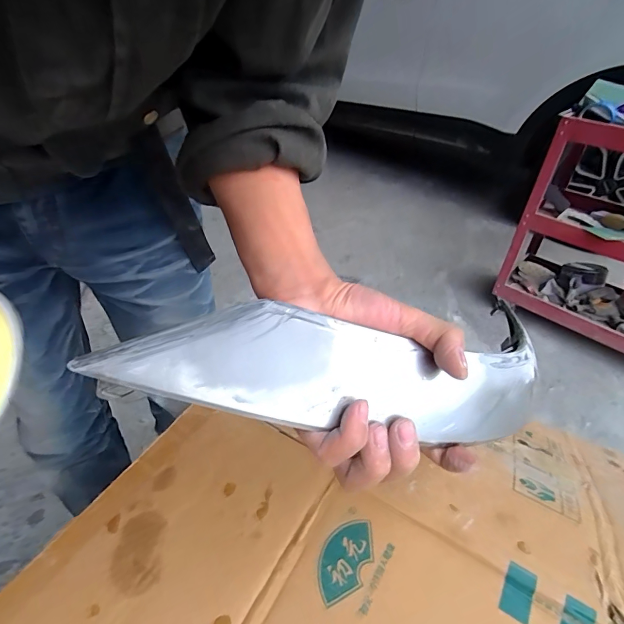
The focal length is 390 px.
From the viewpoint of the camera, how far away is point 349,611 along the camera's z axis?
29.7cm

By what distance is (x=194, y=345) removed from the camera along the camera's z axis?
0.700 feet

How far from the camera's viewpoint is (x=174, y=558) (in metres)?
0.326

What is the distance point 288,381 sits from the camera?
215 millimetres

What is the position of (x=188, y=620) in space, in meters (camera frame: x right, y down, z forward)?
(-0.095, 0.236, 0.295)

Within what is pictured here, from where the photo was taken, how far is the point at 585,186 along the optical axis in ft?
5.975

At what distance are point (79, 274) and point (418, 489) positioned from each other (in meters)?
0.443

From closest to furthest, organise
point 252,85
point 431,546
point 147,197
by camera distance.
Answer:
point 252,85 → point 431,546 → point 147,197

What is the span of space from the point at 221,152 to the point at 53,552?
0.355 m

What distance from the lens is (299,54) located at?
260mm

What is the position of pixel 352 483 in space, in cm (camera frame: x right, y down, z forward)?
(2.3, 10.0, 22.5)

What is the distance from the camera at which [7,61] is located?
7.49 inches

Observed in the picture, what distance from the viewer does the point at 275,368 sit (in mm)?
215

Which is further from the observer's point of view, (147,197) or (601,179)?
(601,179)

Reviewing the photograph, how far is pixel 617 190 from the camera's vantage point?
1.900 metres

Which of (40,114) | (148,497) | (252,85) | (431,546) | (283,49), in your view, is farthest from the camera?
(148,497)

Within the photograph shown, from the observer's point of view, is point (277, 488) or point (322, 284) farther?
point (277, 488)

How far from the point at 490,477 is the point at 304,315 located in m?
0.305

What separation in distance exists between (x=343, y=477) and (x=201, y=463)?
0.212 m

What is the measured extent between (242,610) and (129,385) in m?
0.216

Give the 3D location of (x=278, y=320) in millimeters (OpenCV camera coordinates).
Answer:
(-19, 5, 221)

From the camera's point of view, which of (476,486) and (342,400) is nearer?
(342,400)

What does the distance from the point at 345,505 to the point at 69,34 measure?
1.250 ft
